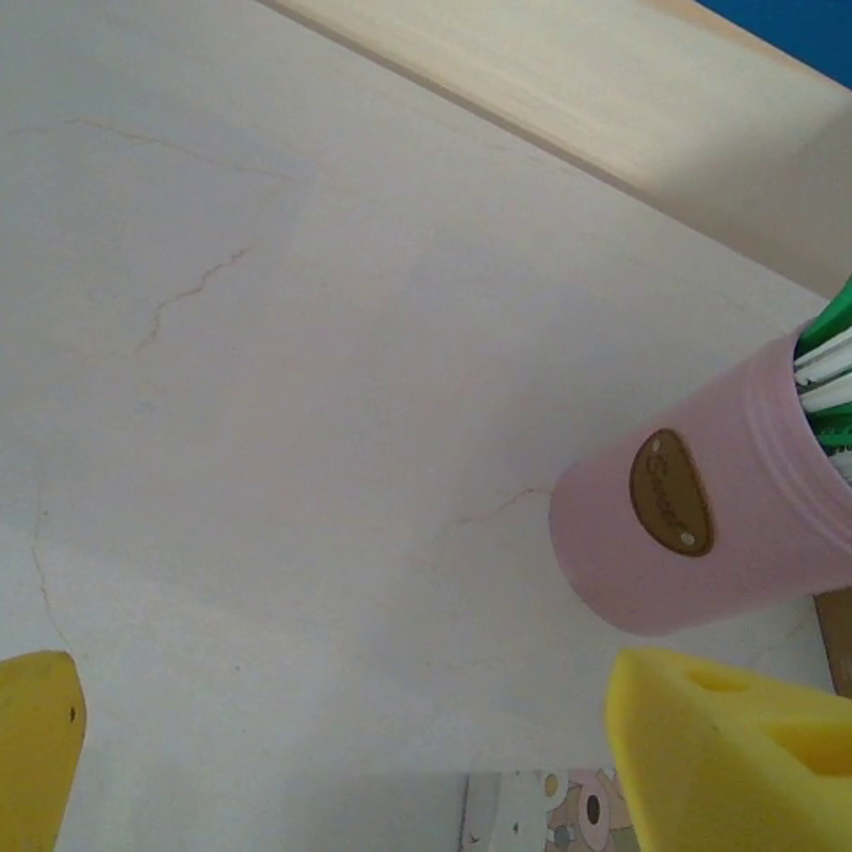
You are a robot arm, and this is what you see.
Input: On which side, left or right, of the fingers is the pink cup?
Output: right
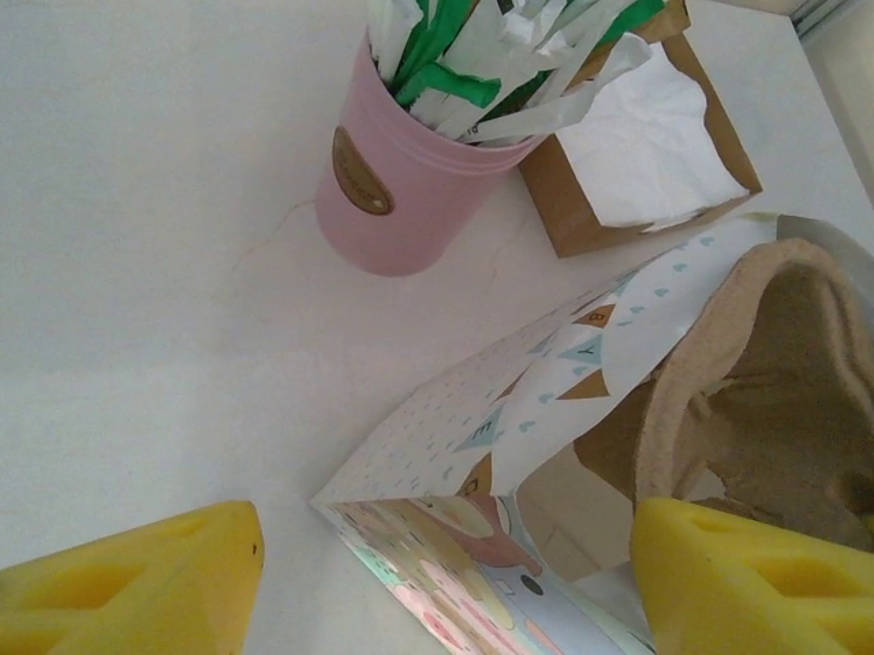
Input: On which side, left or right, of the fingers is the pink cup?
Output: left
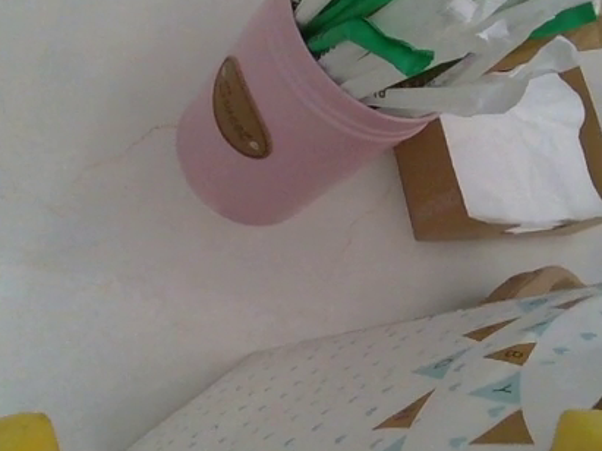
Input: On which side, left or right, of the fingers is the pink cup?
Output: left
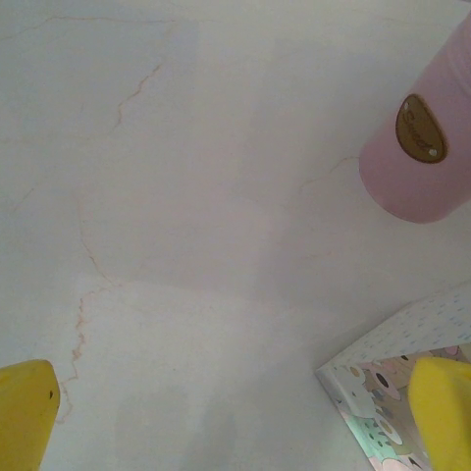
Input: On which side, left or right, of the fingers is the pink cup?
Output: right
